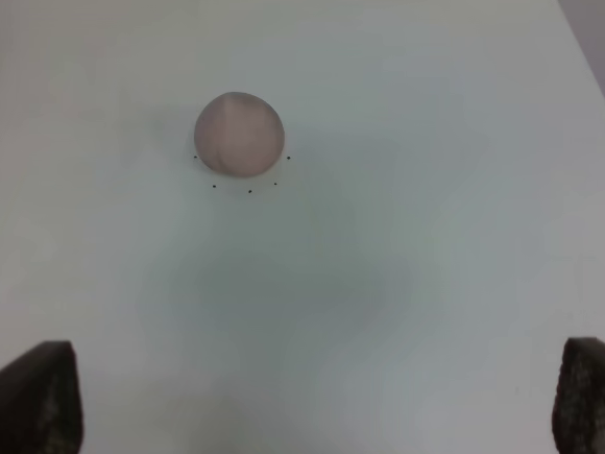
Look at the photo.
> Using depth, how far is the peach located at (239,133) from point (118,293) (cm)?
13.7 cm
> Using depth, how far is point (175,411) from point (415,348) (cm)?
14.4 cm
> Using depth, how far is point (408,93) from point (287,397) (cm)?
29.0 cm
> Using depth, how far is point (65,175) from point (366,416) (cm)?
28.1 cm
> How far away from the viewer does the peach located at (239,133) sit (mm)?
448 mm
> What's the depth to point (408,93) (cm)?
53.7 cm
